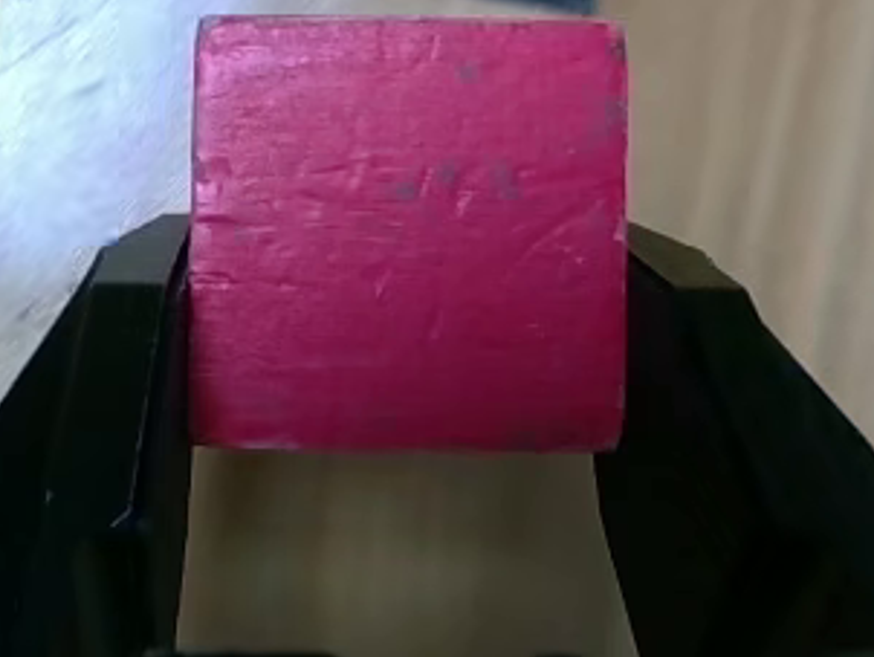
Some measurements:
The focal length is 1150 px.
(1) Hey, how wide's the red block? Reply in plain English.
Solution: The red block: about 4.1 cm.
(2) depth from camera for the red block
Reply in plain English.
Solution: It's about 10.9 cm away.
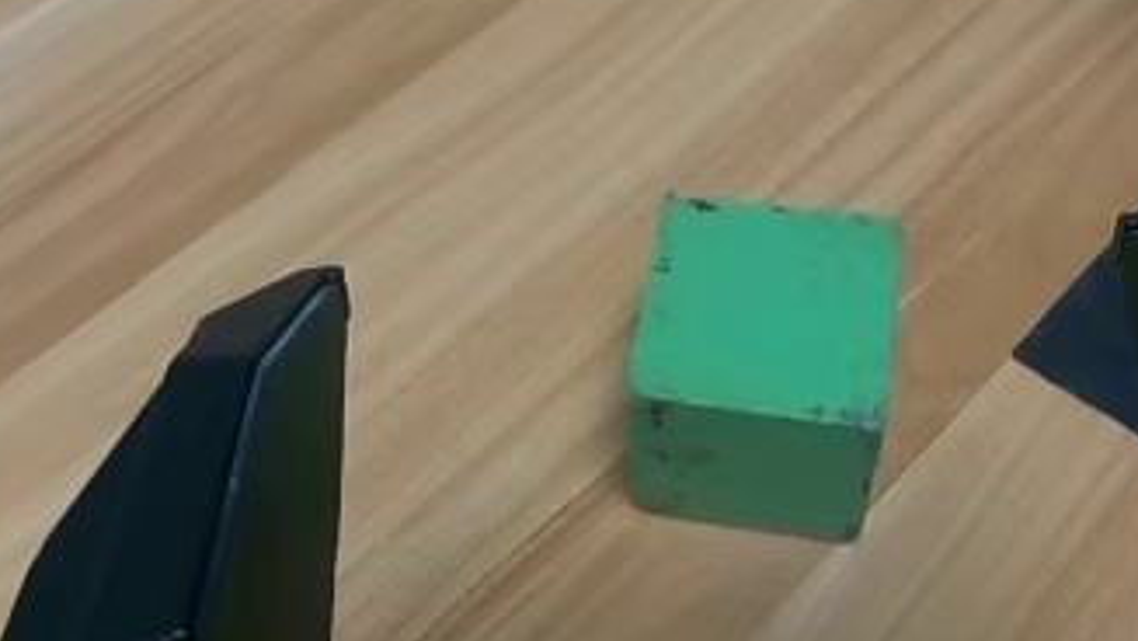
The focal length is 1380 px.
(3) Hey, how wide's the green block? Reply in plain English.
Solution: The green block: about 4.1 cm.
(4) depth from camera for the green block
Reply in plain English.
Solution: It's about 21.2 cm away.
